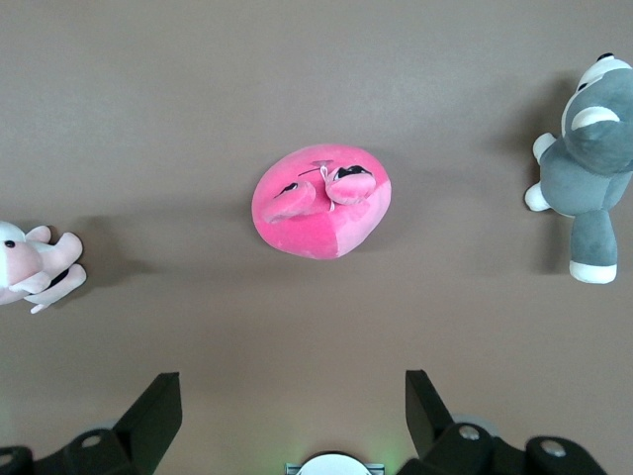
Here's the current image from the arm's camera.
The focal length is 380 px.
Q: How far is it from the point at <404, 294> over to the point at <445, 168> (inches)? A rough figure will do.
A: 8 inches
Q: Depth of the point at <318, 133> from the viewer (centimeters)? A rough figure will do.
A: 57 centimeters
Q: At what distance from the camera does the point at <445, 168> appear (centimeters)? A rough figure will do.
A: 57 centimeters
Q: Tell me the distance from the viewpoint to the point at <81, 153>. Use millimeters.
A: 595 millimeters
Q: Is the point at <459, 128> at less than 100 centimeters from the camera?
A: Yes
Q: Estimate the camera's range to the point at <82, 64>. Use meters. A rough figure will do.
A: 0.56 meters
